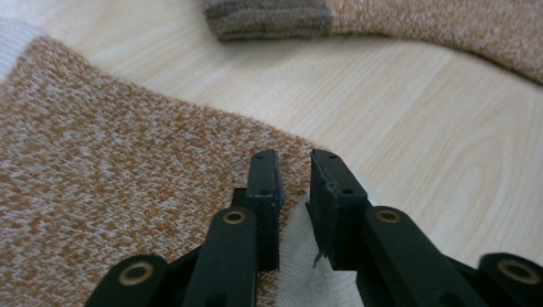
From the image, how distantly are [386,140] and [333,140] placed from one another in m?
0.029

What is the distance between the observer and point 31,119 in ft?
0.382

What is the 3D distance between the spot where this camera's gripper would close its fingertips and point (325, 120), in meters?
0.040

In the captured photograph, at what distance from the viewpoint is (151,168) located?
96mm

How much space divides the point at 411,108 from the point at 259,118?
0.282 ft

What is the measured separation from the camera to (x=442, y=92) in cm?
16.1

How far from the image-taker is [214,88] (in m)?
0.137

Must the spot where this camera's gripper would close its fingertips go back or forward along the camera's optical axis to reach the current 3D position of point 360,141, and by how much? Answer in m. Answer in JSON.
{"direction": "forward", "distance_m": 0.026}

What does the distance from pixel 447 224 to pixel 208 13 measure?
15.1 cm

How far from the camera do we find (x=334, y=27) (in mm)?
148

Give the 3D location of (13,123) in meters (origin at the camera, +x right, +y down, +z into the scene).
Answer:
(-0.107, -0.013, 0.114)

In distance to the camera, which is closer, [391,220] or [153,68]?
[391,220]

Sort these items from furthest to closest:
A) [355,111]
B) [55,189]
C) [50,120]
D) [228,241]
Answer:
[355,111] > [50,120] > [55,189] > [228,241]

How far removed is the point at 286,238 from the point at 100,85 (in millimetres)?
108

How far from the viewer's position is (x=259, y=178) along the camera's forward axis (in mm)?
84

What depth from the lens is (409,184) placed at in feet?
0.444

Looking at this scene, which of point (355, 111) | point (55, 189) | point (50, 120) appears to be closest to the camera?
point (55, 189)

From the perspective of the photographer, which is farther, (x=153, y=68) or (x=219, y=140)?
(x=153, y=68)

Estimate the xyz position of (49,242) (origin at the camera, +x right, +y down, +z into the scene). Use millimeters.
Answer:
(-81, 32, 100)

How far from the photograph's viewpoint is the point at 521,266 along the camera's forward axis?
0.057 meters

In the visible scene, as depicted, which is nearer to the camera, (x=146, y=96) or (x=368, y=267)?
(x=368, y=267)

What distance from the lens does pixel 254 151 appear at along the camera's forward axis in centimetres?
11.1

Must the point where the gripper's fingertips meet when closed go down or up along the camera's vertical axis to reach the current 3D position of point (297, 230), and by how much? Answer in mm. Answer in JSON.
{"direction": "down", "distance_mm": 24}

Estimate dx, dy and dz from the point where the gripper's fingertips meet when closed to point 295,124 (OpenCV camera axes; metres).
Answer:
(0.002, -0.022, 0.023)

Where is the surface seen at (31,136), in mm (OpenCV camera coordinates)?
(-99, -7, 114)

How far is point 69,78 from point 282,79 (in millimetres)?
99
